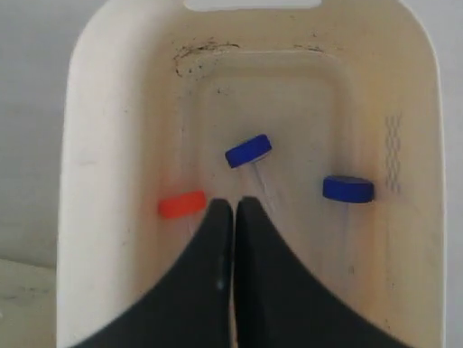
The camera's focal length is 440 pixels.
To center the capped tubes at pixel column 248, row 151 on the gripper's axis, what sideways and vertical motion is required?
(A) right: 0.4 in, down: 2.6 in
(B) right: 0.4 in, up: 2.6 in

A

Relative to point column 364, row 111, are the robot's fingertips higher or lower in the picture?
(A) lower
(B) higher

A

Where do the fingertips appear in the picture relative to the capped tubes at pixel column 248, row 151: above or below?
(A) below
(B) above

A

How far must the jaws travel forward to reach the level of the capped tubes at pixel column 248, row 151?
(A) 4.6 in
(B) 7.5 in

B

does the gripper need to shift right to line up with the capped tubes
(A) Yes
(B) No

A

